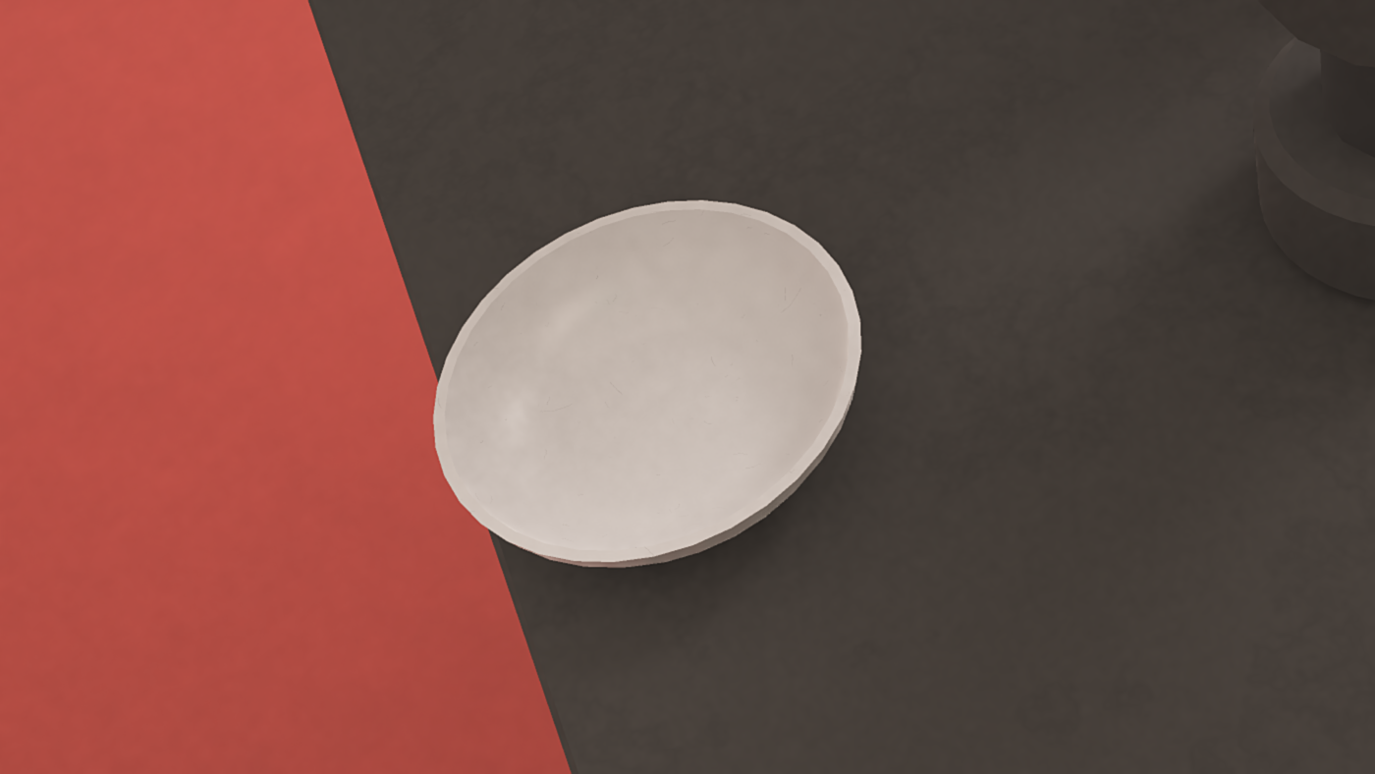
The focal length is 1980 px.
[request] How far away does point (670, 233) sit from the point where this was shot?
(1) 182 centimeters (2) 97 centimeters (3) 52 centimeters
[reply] 3
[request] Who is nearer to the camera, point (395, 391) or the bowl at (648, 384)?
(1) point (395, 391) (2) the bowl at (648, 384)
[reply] 2
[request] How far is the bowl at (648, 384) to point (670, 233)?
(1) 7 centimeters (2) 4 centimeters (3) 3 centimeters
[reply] 2
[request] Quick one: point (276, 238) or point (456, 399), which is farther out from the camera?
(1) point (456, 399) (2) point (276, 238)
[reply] 2
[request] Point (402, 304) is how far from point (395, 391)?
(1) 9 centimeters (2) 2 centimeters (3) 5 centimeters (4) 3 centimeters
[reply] 1
